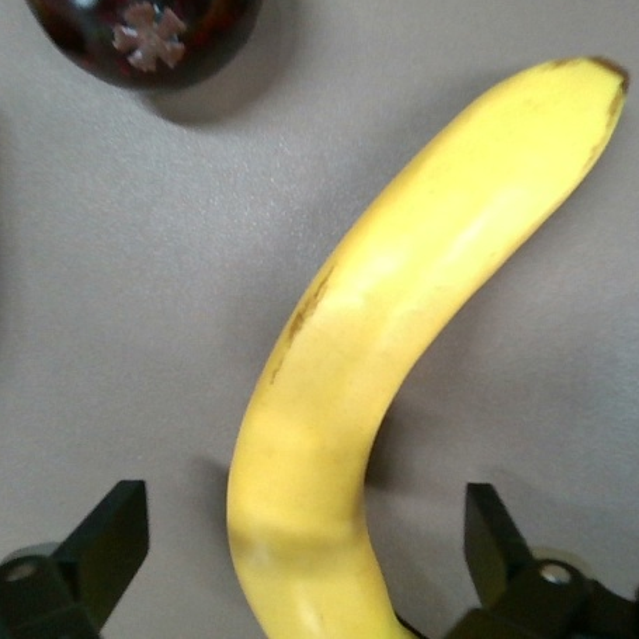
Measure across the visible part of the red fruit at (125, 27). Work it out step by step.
Real size ≈ 5.1 cm
Edge pixels: (44, 27), (253, 27)
Apparent size = 253 - 44 = 209 px
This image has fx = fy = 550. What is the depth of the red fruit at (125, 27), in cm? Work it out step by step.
Distance from the camera = focal length · real size / apparent size = 550 · 5.1 / 209 = 13.4 cm
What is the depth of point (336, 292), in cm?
13.4
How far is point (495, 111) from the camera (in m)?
0.135
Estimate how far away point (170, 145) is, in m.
0.173
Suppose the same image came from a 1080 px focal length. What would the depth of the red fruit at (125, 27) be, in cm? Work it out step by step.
Distance from the camera = focal length · real size / apparent size = 1080 · 5.1 / 209 = 26.4 cm
